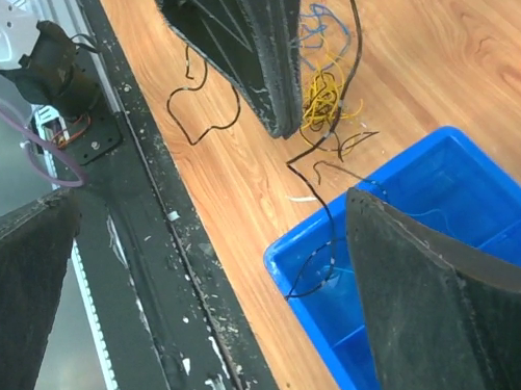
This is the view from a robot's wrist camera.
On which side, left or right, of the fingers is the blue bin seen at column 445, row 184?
right
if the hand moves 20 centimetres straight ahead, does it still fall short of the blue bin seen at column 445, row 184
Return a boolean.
False
